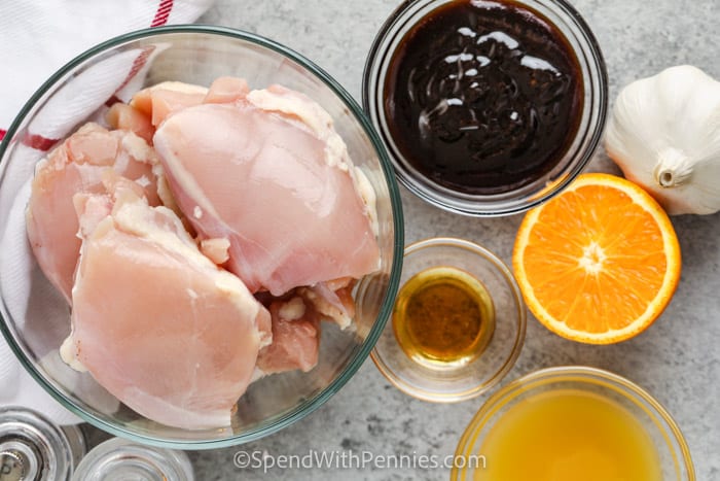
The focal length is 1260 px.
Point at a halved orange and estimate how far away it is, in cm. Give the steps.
Pixel: (597, 261)
Edges: (551, 329), (644, 191)
Size in the image = √((644 − 551)² + (329 − 191)²) = 166 px
Actual size ≈ 7.1 cm
Distance from the camera = focal length × actual size / size in the image = 1260 × 7.1 / 166 = 53.9 cm
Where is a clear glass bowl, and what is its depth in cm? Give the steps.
Pixel: (497, 341)
Edges: (433, 401), (482, 248)
Size in the image = √((482 − 433)² + (401 − 248)²) = 161 px
Actual size ≈ 7.1 cm
Distance from the camera = focal length × actual size / size in the image = 1260 × 7.1 / 161 = 55.6 cm
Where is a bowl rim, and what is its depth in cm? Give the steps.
Pixel: (516, 340)
Edges: (440, 402), (488, 249)
Size in the image = √((488 − 440)² + (402 − 249)²) = 160 px
Actual size ≈ 7.0 cm
Distance from the camera = focal length × actual size / size in the image = 1260 × 7.0 / 160 = 55.1 cm
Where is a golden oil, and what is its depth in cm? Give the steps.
Pixel: (443, 317)
Edges: (393, 320), (494, 313)
Size in the image = √((494 − 393)² + (320 − 313)²) = 101 px
Actual size ≈ 4.6 cm
Distance from the camera = focal length × actual size / size in the image = 1260 × 4.6 / 101 = 57.4 cm
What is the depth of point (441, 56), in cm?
52.2
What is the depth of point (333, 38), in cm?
55.4
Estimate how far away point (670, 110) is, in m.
0.525
